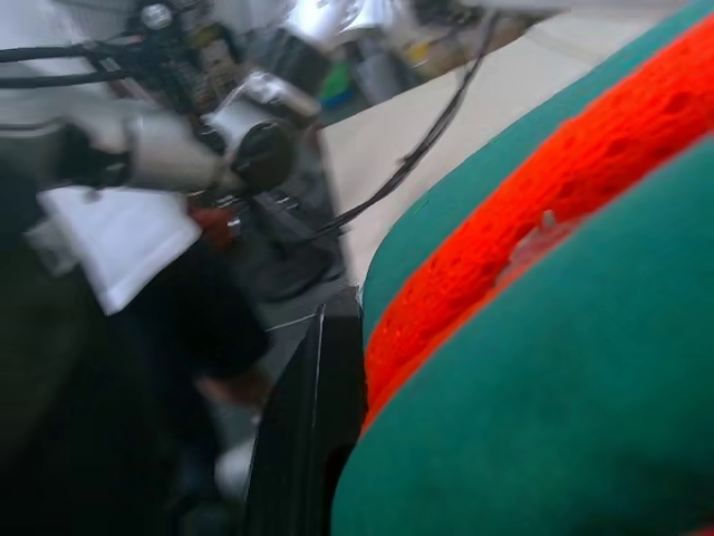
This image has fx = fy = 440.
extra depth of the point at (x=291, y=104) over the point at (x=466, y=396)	29 cm
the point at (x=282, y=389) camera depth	7 cm
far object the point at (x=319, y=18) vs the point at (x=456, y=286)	The point at (x=319, y=18)
